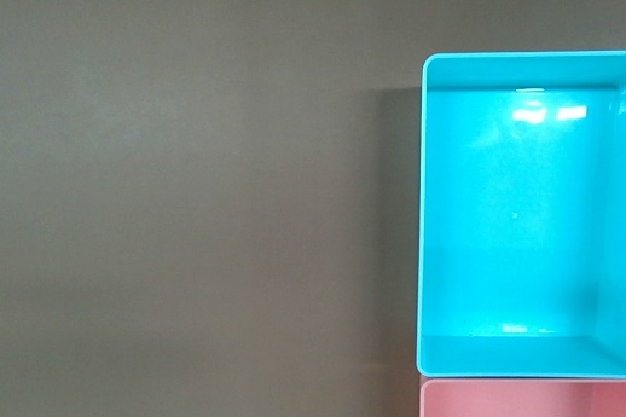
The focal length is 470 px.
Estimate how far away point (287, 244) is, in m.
0.575
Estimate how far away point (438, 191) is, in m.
0.556
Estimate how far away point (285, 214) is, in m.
0.568
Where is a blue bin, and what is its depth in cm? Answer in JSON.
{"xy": [548, 150], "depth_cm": 54.1}
